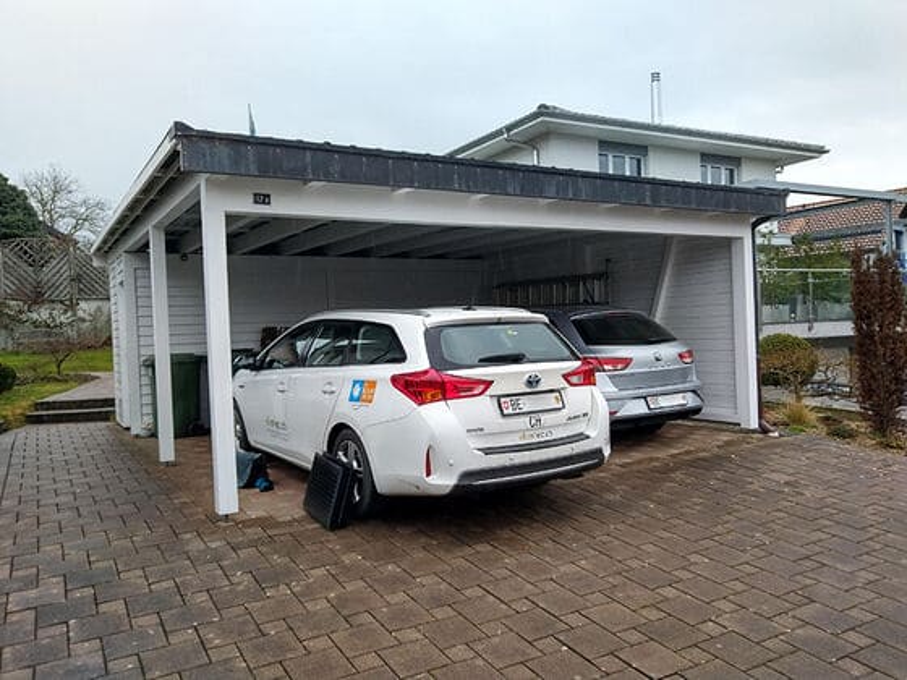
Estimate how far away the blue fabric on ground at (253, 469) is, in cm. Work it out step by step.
Edges: (245, 449), (245, 489)
Real size ≈ 35.0 cm
Size in pixels = 489 − 449 = 40 px
Focal length ≈ 690 px
Distance from the camera = focal length × real size / size in pixels = 690 × 35.0 / 40 = 603.8 cm
